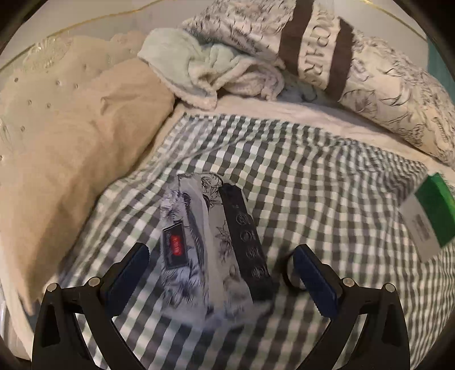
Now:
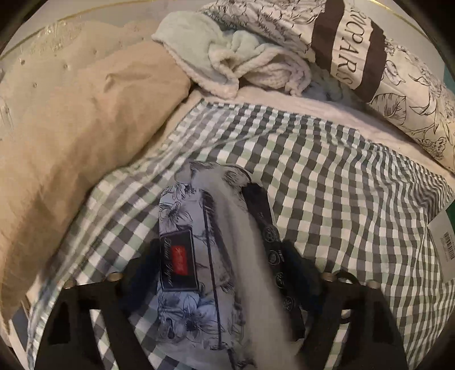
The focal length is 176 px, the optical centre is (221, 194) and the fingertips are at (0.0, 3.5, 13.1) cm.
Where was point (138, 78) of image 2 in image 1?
[129, 98]
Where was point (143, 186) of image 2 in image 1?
[139, 192]
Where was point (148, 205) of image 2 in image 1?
[145, 206]
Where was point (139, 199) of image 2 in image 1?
[137, 202]
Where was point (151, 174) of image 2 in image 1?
[145, 182]
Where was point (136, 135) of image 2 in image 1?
[131, 151]
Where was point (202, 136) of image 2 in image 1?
[184, 147]
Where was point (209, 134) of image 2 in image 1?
[191, 145]
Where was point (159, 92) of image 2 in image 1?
[148, 109]
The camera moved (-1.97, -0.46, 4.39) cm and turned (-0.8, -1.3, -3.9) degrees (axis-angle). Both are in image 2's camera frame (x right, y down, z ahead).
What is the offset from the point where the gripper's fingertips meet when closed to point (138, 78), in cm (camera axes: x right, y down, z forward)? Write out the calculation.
In image 1: (129, 98)
Lens distortion: too large to triangulate
Depth ≈ 20.2 cm
Right of the camera ≈ -12.6 cm
Down from the camera ≈ -17.8 cm
From the fingertips = (right, down, depth) − fingertips = (-12.6, -17.8, 20.2) − (0.0, 3.5, 13.1) = (-12.6, -21.3, 7.1) cm
Would closing now pinch that exact spot? no
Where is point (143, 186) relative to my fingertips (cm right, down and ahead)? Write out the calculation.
In image 1: (139, 192)
Lens distortion: small
Corrected for the turn = (139, 192) rotated by (0.8, 1.3, 3.9) degrees = (144, 184)
Disparity in y = 184 − 186 = -2 px, too small to triangulate
Depth ≈ 14.8 cm
Right of the camera ≈ -7.0 cm
Down from the camera ≈ -0.7 cm
From the fingertips = (right, down, depth) − fingertips = (-7.0, -0.7, 14.8) − (0.0, 3.5, 13.1) = (-7.0, -4.2, 1.7) cm
Would closing now pinch that exact spot? no
